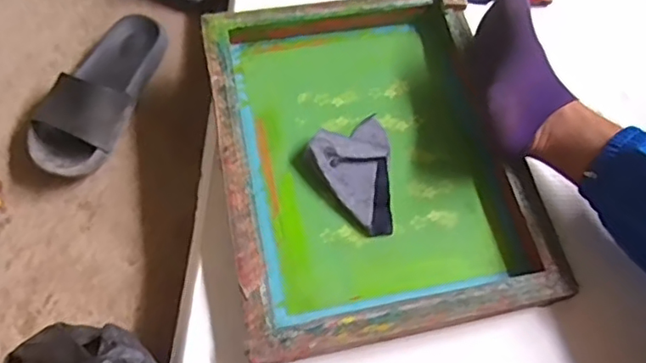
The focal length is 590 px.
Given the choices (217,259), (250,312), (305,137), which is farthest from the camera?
(305,137)

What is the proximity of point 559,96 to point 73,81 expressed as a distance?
2.028 feet

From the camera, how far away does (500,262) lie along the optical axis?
2.235 feet

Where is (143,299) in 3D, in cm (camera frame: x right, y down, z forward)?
(-21.6, 14.3, 73.3)

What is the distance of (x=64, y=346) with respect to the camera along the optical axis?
0.531 meters

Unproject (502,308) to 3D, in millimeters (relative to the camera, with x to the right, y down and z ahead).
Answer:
(192, 135, 628)

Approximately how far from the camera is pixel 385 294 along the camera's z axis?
674mm

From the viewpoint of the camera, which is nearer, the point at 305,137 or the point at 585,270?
the point at 585,270

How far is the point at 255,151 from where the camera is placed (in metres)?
0.748

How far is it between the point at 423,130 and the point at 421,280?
19.8 centimetres

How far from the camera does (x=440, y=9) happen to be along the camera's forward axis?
0.809 meters

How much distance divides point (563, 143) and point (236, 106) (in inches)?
15.36

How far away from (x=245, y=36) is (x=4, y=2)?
408 mm

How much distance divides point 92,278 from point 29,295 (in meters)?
0.073

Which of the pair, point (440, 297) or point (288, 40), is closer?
point (440, 297)

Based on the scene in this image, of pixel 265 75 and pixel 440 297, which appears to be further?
pixel 265 75

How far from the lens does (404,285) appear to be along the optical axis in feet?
2.224

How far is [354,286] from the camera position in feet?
2.228

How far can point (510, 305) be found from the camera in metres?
0.628

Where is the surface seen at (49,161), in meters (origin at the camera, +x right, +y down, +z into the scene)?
(-0.344, -0.026, 0.771)

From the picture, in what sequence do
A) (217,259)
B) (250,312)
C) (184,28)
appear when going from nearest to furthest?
(250,312) → (217,259) → (184,28)

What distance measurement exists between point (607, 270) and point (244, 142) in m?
0.443

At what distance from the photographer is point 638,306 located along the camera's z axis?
24.95 inches
